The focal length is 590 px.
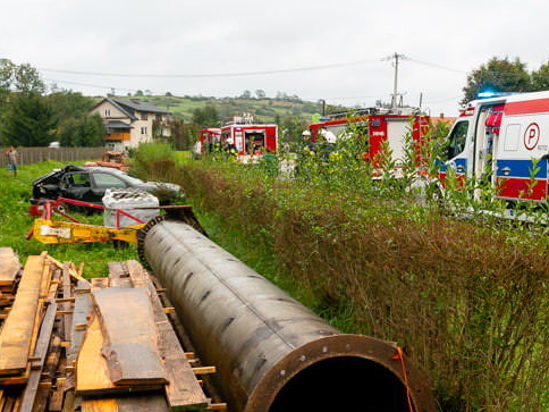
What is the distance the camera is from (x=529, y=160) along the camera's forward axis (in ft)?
30.6

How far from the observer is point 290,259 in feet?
22.1

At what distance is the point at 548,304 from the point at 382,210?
1657 millimetres

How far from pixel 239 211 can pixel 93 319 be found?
524 centimetres

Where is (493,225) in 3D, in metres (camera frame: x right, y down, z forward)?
(1.39, 0.12, 3.69)

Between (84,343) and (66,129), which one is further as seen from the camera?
(66,129)

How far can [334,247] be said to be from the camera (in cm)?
519

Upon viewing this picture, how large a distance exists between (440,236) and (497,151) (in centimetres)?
726

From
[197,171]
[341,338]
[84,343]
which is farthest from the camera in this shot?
[197,171]

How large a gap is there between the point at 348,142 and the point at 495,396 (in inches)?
128

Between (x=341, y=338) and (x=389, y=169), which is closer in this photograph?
(x=341, y=338)

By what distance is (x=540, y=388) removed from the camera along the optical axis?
131 inches

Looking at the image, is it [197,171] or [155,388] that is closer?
[155,388]

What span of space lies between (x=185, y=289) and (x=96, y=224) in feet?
31.1

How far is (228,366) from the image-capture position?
3751 mm

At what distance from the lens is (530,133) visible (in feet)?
30.9

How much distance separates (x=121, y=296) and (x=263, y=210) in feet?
11.4

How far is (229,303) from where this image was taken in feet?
14.2

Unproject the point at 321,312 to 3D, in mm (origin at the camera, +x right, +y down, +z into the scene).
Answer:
(473, 1067, 5855)

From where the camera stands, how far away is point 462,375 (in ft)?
11.8

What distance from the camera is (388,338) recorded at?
4219 mm

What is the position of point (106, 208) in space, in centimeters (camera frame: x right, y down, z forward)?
(-323, 5, 1158)

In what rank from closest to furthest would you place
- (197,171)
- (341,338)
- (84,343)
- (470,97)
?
1. (341,338)
2. (84,343)
3. (197,171)
4. (470,97)
